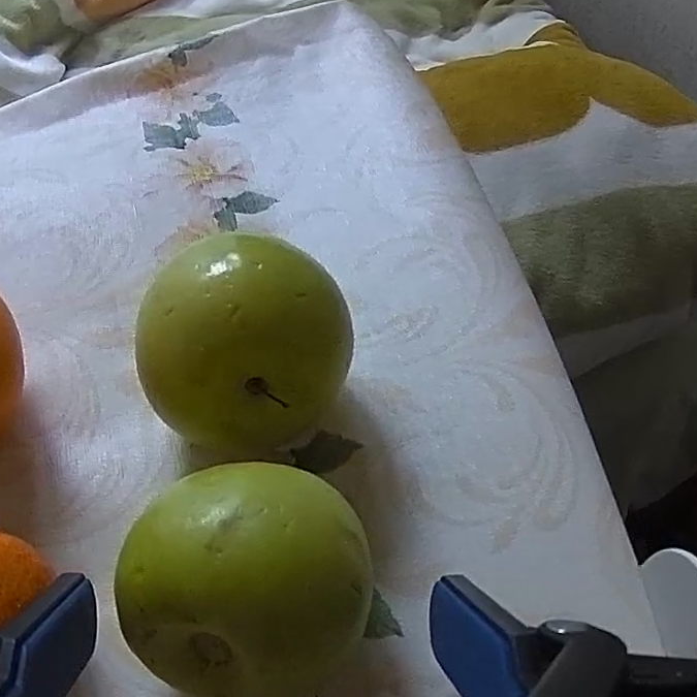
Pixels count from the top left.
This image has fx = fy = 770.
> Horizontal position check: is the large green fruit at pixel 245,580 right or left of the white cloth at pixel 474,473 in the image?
left
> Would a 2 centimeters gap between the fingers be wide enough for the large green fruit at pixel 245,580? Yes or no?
No.
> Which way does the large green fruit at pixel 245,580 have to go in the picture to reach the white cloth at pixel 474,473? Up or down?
up
